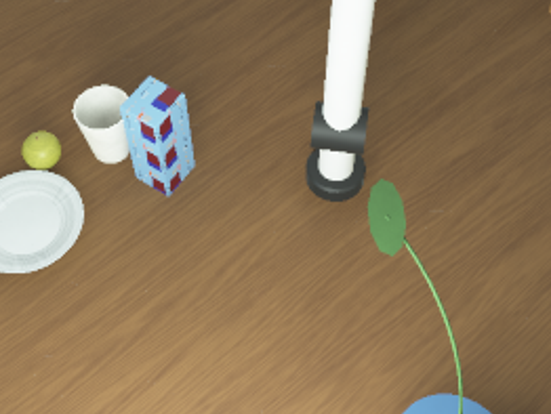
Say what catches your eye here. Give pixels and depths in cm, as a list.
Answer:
- cup (104, 114): 140.8 cm
- box (158, 135): 124.3 cm
- plate (24, 221): 135.8 cm

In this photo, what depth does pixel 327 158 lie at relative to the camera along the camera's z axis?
4.324 ft

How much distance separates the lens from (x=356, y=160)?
1.379m

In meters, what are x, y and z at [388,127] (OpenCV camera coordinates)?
(0.187, -0.134, 1.454)

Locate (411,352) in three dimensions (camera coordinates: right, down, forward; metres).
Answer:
(0.189, 0.201, 1.258)

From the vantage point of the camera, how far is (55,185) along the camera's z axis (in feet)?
4.524

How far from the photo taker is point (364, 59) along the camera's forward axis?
3.797 ft

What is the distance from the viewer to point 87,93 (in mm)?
1357

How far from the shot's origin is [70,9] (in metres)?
1.593

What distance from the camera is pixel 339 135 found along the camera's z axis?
1253 mm

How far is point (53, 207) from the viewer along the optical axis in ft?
4.499
